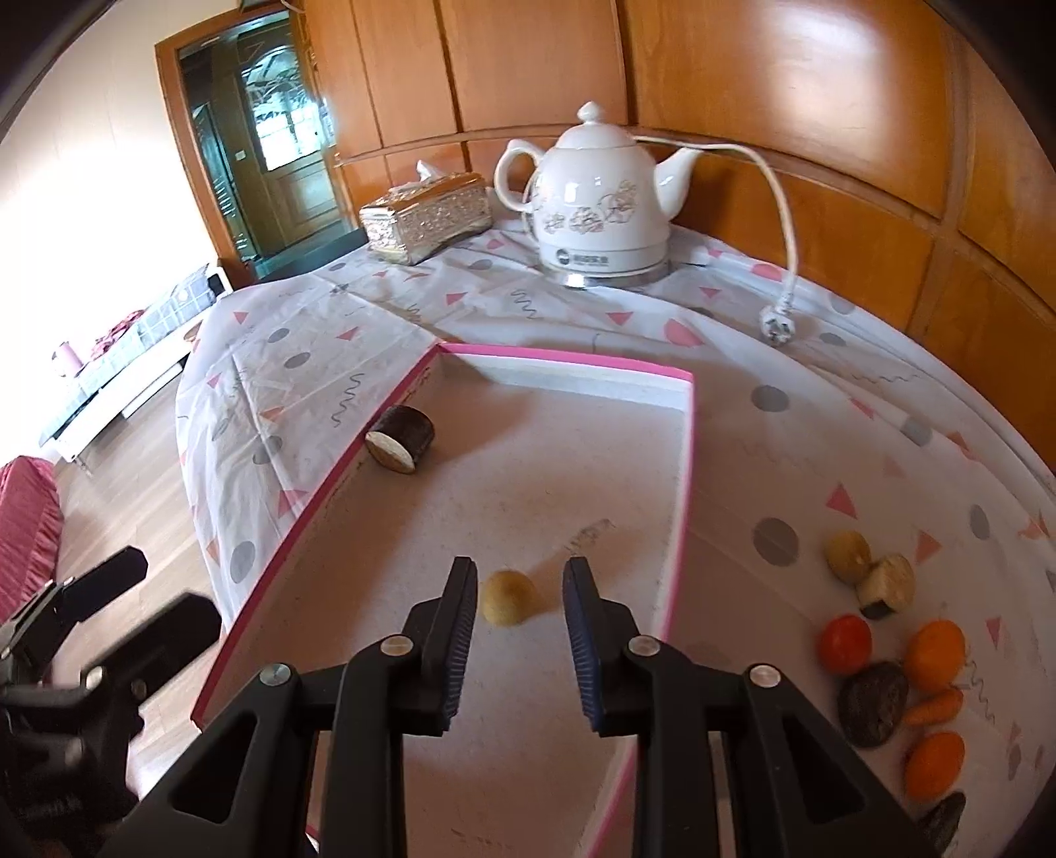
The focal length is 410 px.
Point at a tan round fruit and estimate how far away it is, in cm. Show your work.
Pixel: (507, 600)
Edge pixels: (508, 569), (508, 626)
Size in the image = 626 − 569 = 57 px
Actual size ≈ 2.4 cm
Depth = focal length × actual size ÷ size in the image = 410 × 2.4 ÷ 57 = 17.3 cm
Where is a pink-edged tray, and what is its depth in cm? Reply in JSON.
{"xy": [555, 454], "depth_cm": 23.8}
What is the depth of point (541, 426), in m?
0.25
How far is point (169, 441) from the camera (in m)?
1.22
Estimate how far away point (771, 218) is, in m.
0.31
